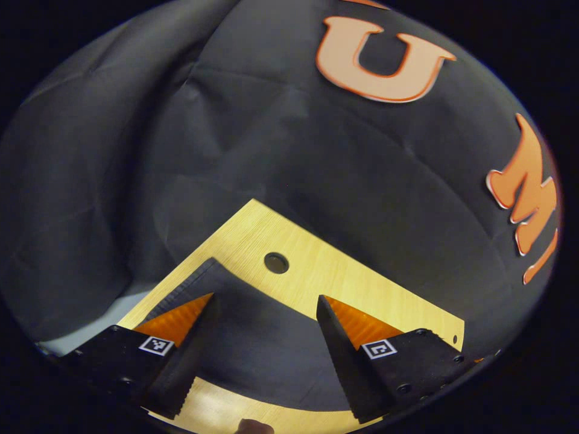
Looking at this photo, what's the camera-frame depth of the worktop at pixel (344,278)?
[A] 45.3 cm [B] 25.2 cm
A
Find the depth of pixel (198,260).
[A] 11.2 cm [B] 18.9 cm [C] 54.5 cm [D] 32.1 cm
D
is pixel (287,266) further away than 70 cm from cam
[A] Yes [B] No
B
